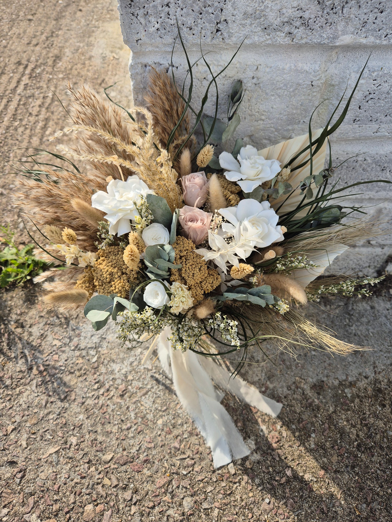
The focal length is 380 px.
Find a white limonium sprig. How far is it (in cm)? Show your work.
Position in the image: (345, 288)
Edges: (306, 294), (384, 276)
Span in the image = √((384 − 306)² + (294 − 276)²) = 80 px
Physical span ≈ 12.4 cm
Depth = focal length × physical span / span in the image = 380 × 12.4 / 80 = 58.9 cm
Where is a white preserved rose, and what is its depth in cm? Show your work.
Position in the image: (120, 202)
Edges: (108, 232), (136, 176)
Span in the image = √((136 − 108)² + (232 − 176)²) = 63 px
Physical span ≈ 8.1 cm
Depth = focal length × physical span / span in the image = 380 × 8.1 / 63 = 48.9 cm
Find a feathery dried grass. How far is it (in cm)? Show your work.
Position in the image: (292, 330)
Edges: (231, 306), (361, 349)
Span in the image = √((361 − 231)² + (349 − 306)²) = 137 px
Physical span ≈ 20.1 cm
Depth = focal length × physical span / span in the image = 380 × 20.1 / 137 = 55.8 cm
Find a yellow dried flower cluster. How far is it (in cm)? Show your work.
Position in the image: (193, 270)
Edges: (175, 239), (207, 292)
Span in the image = √((207 − 175)² + (292 − 239)²) = 62 px
Physical span ≈ 8.0 cm
Depth = focal length × physical span / span in the image = 380 × 8.0 / 62 = 49.0 cm
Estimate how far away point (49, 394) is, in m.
0.753
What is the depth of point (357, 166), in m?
0.698
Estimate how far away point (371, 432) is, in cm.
71.9
